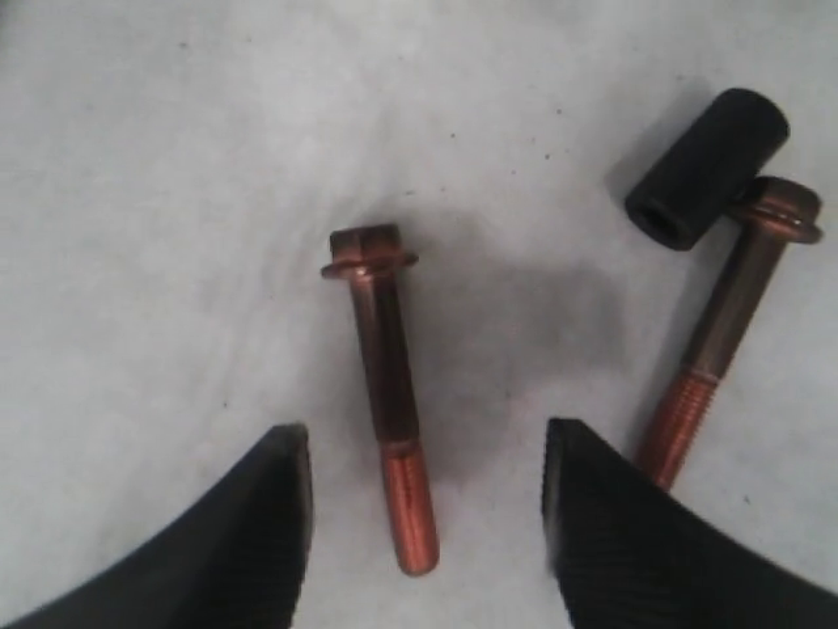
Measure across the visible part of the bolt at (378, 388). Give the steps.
Real size: about 6.5 cm
Opposite edges: (366, 227), (390, 530)
Apparent size = sqrt((390 - 366)^2 + (530 - 227)^2) = 304 px
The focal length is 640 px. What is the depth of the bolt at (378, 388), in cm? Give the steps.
Depth = focal length * real size / apparent size = 640 * 6.5 / 304 = 13.7 cm
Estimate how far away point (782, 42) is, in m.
0.15
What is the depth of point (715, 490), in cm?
15.2
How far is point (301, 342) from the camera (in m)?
0.14
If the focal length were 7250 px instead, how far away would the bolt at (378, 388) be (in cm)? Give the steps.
Depth = focal length * real size / apparent size = 7250 * 6.5 / 304 = 155.0 cm
